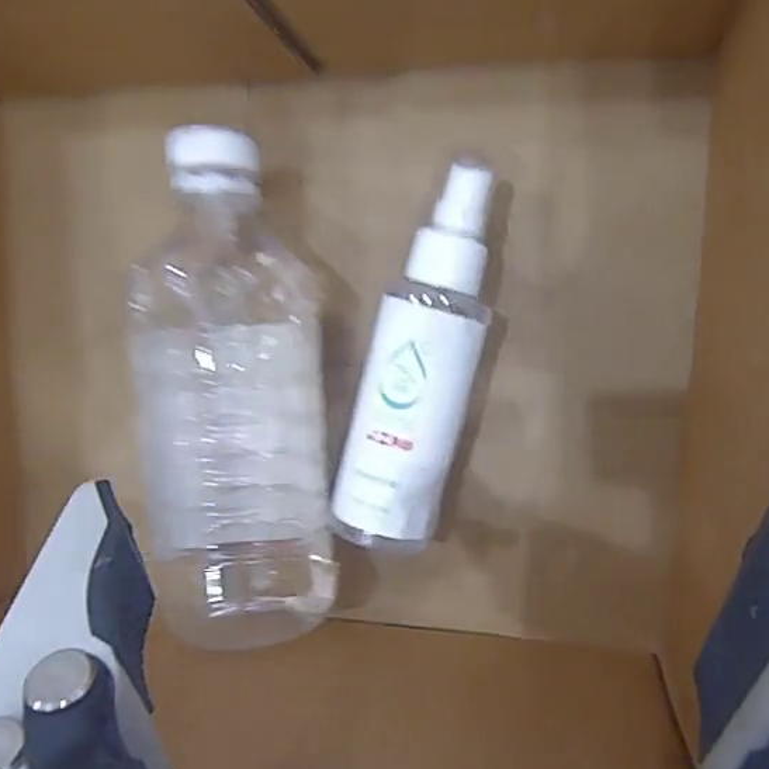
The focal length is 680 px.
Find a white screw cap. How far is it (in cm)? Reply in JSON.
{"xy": [212, 151], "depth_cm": 21.6}
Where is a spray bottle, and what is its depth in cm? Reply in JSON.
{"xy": [414, 376], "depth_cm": 21.5}
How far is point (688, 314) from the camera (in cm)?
24.9
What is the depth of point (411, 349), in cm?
21.3
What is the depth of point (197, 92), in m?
0.265
